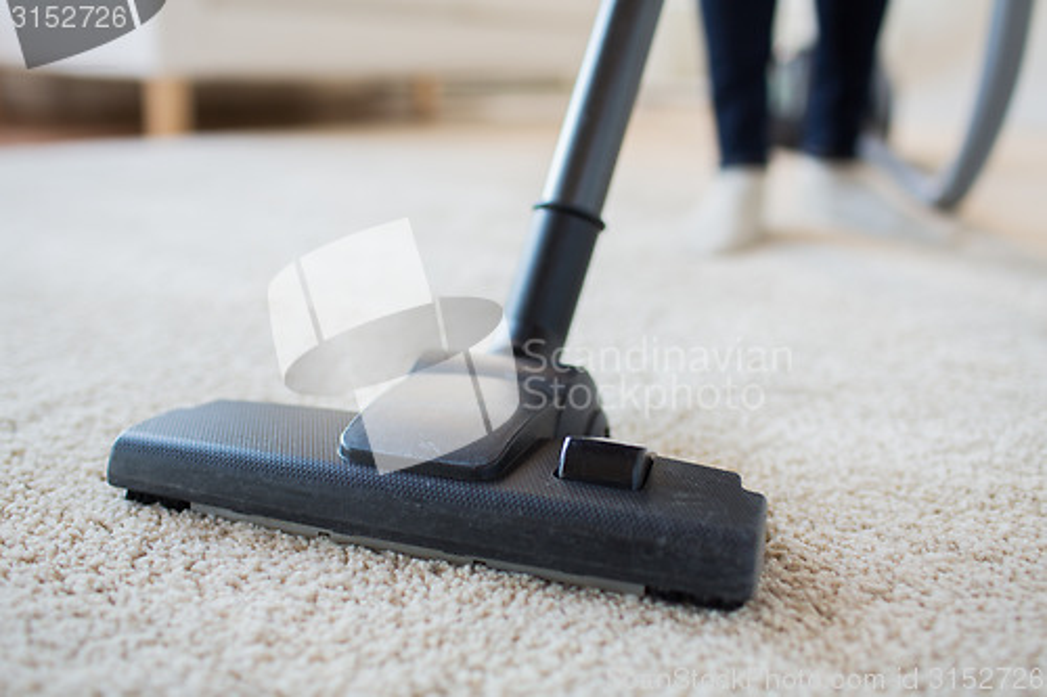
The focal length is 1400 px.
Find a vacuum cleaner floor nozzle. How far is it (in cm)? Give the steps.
Pixel: (461, 515)
Edge pixels: (116, 446), (763, 541)
Size in the image = √((763 − 116)² + (541 − 446)²) = 654 px
True size ≈ 26.0 cm
Depth = focal length × true size / size in the image = 1400 × 26.0 / 654 = 55.7 cm
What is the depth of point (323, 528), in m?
0.573
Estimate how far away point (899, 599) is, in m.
0.557
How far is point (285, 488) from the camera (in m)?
0.570
